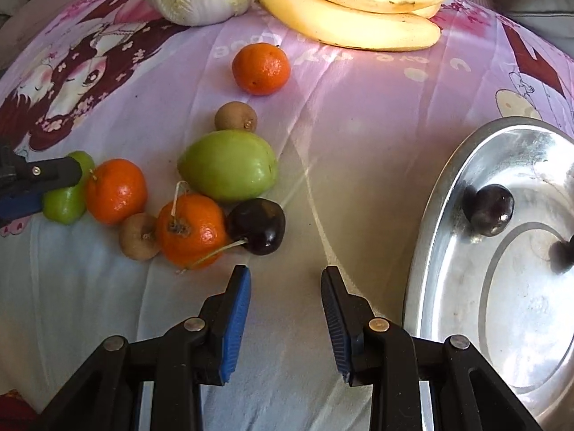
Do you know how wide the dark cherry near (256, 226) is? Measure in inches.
roughly 1.1 in
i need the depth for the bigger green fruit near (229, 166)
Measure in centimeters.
roughly 12.9 cm
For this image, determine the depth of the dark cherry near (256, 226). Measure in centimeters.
roughly 12.5 cm
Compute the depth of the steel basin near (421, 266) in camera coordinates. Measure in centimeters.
roughly 9.9 cm
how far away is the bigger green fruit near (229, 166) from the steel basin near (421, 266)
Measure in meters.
roughly 0.097 m
